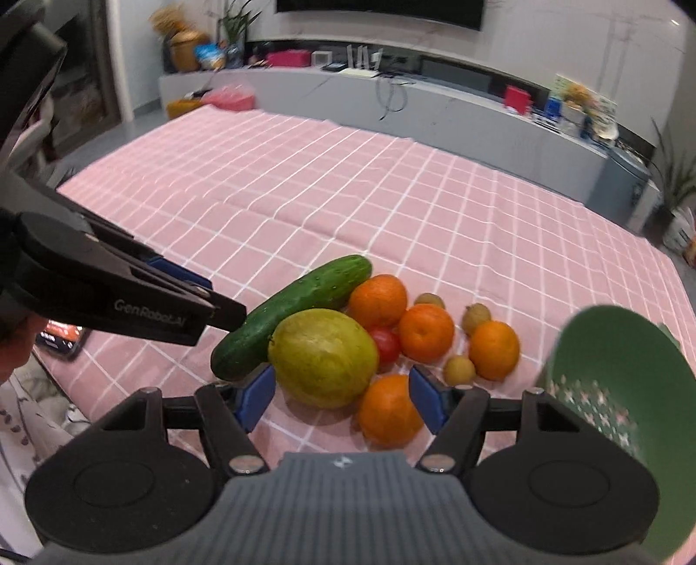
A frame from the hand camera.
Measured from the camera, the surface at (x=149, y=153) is 50 centimeters away.
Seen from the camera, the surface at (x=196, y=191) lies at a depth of 40 centimeters.
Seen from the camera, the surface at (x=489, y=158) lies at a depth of 147 centimeters.
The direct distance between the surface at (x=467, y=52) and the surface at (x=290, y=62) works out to 107 centimeters.
